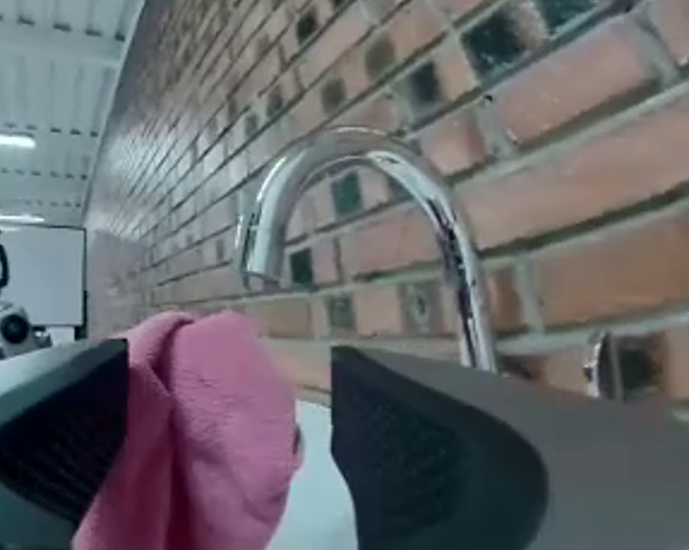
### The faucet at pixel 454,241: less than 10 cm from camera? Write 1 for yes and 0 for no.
0

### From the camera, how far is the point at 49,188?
334.8 cm

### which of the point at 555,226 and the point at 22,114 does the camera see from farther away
the point at 22,114

